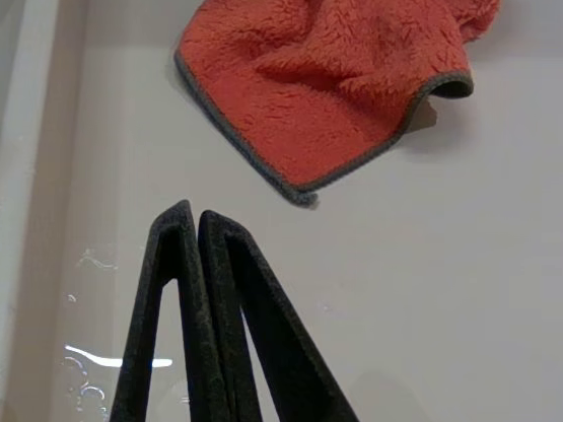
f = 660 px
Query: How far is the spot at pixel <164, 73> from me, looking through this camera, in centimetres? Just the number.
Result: 33.4
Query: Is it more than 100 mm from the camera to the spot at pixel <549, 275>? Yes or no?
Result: yes
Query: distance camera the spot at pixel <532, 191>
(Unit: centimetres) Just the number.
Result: 32.8
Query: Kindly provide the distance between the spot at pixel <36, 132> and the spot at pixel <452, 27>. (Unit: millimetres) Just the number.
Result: 205
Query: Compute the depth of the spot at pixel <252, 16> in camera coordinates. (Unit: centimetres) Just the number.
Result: 32.9
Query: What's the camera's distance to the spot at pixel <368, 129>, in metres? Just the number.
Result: 0.329
